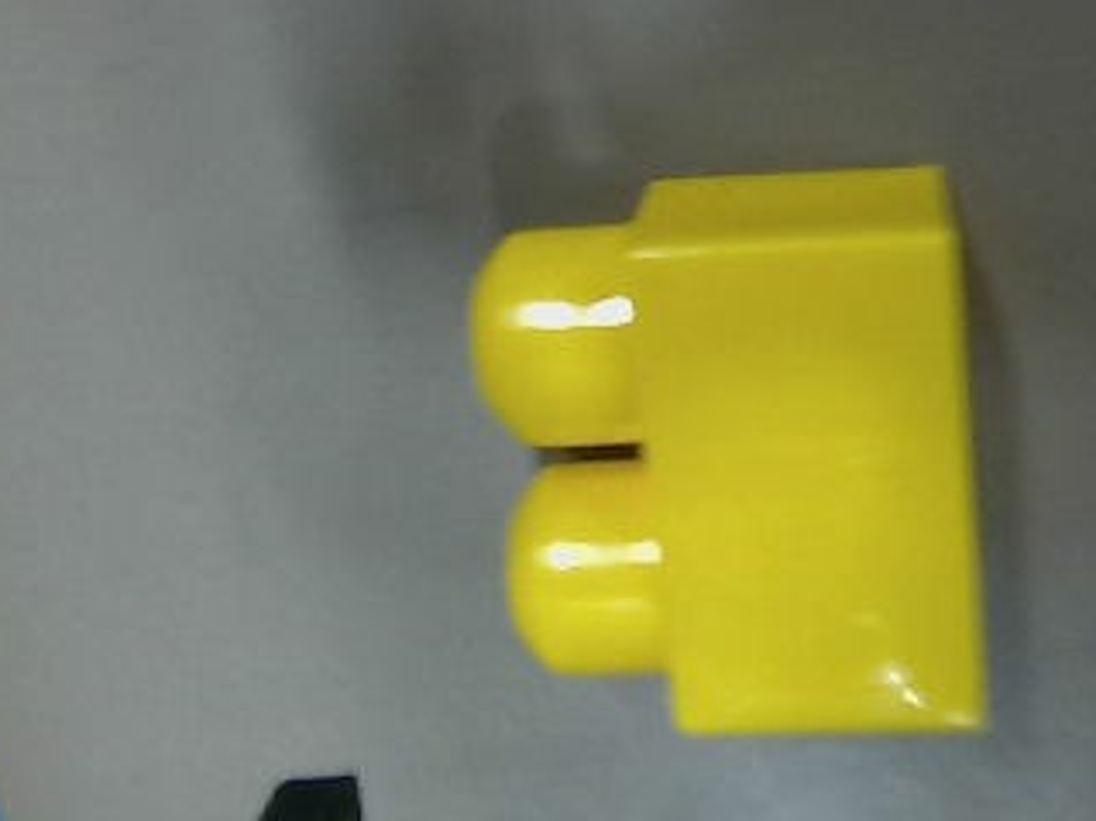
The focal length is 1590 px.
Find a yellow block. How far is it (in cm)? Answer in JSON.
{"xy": [767, 551], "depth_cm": 18.4}
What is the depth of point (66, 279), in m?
0.21
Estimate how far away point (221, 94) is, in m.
0.20
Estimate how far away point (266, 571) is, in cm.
21.9
